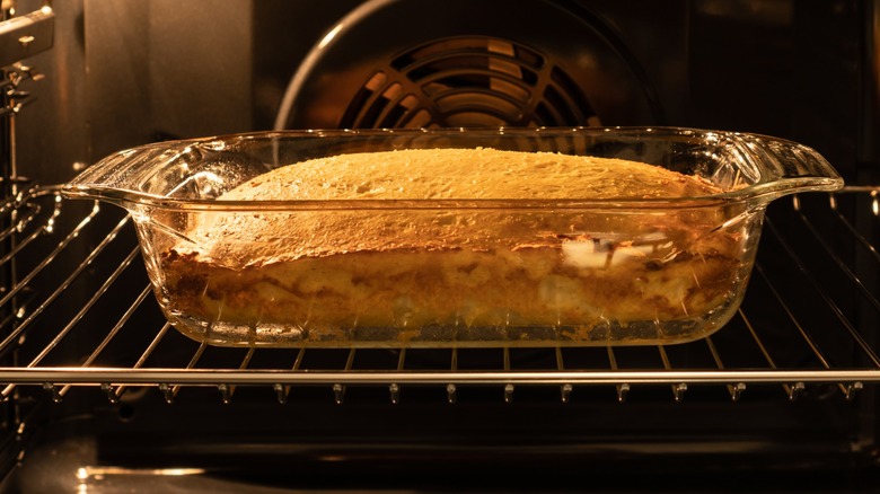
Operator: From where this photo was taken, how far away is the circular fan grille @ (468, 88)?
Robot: I'd say 95.3 centimetres.
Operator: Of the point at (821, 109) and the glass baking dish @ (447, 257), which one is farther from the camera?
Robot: The point at (821, 109) is more distant.
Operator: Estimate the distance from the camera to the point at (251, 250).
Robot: Depth: 78.4 centimetres.
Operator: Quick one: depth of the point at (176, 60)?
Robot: The camera is 93.5 centimetres from the point at (176, 60).
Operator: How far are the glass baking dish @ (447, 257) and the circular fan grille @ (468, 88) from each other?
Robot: Estimated: 20.7 centimetres.
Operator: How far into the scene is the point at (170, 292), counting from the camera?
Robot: The camera is 79.8 centimetres from the point at (170, 292).
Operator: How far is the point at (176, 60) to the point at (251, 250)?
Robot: Estimated: 19.6 centimetres.
